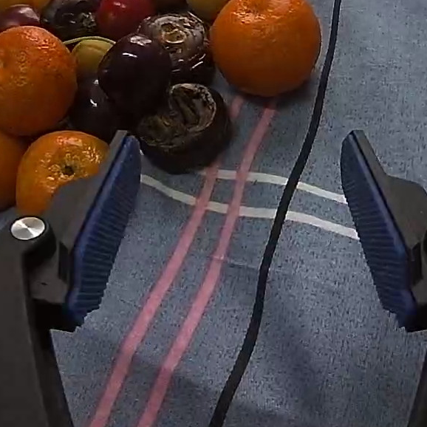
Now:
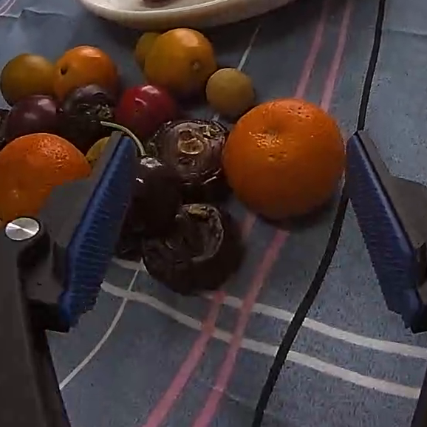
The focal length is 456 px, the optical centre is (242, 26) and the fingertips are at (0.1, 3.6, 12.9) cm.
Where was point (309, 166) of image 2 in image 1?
[292, 40]
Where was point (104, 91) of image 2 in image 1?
out of view
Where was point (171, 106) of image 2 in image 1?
[150, 11]
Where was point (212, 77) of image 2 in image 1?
out of view
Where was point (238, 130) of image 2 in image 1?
[222, 15]
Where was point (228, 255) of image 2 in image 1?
[219, 132]
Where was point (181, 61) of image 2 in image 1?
out of view
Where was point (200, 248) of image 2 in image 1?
[195, 120]
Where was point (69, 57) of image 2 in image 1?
out of view
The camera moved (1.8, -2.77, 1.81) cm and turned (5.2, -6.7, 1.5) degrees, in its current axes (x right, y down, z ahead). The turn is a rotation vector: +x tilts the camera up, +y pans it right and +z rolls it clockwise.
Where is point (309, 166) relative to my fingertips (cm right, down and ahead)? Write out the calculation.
Match in image 1: (292, 40)
Lens distortion: small
Corrected for the turn = (292, 40) rotated by (-5.2, 6.7, -1.5) degrees = (348, 80)
Parallax in y = 80 - 166 = -86 px
Pixels from centre = 80 - 26 = 54 px
Depth = (focal length × move down - pixels from centre × move ahead) / parallax = (456 × (-2.77) - 54 × 1.81) / (-86) = (-1263.12 - 97.74) / (-86) = -1360.86 / (-86) = 15.8 cm
Right of the camera ≈ 2.4 cm
Down from the camera ≈ 5.1 cm
From the fingertips = (right, down, depth) - fingertips = (2.4, 5.1, 15.8) - (0.1, 3.6, 12.9) = (2.3, 1.5, 2.9) cm
Between the fingers? no
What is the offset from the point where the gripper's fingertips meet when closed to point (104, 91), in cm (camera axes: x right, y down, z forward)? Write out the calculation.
Match in image 1: out of view, so can't triangulate
Estimated depth ≈ 21.8 cm
Right of the camera ≈ -6.9 cm
Down from the camera ≈ 3.2 cm
From the fingertips = (right, down, depth) - fingertips = (-6.9, 3.2, 21.8) - (0.1, 3.6, 12.9) = (-7.0, -0.4, 8.9) cm
Between the fingers? no
